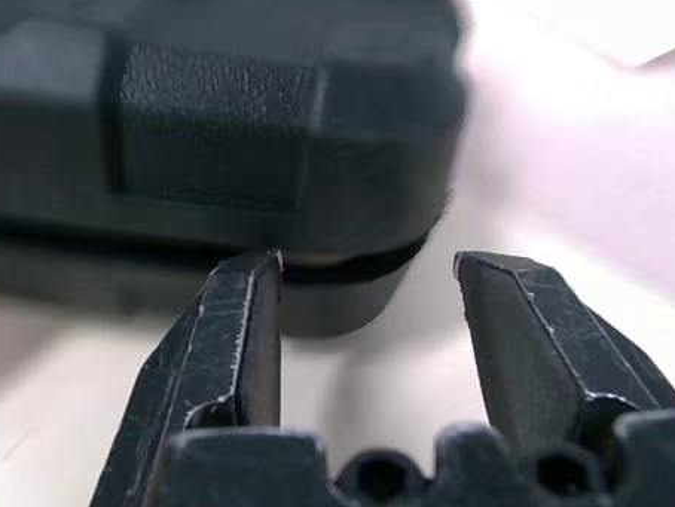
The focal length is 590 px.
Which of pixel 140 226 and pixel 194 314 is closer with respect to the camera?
pixel 194 314

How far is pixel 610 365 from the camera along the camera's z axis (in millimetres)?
67

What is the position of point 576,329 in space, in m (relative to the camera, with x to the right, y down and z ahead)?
(0.029, 0.009, 0.072)

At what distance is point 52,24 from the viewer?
0.09m

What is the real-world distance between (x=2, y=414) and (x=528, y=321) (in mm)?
102

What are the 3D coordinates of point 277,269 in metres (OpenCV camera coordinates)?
(-0.011, 0.003, 0.110)

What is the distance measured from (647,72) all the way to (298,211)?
0.24 meters

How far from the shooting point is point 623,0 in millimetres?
253

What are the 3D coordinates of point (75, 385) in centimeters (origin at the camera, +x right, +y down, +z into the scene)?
(-5.4, 2.7, 12.0)

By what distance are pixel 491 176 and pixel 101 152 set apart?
0.14 metres

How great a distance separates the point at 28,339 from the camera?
125 mm

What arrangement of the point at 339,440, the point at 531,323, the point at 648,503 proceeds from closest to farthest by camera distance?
the point at 648,503 → the point at 531,323 → the point at 339,440

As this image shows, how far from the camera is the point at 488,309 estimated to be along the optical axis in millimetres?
98

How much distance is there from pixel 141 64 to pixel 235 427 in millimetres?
59

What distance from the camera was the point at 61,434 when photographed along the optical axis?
0.375ft

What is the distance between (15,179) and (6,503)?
0.193 feet

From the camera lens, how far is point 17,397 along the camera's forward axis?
0.12 meters

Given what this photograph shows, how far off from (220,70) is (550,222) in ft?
0.42

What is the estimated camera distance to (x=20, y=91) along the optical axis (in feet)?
0.29

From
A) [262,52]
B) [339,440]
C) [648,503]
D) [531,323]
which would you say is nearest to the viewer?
[648,503]

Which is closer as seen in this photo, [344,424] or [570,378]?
[570,378]

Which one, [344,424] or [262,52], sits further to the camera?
[344,424]

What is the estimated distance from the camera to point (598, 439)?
64mm
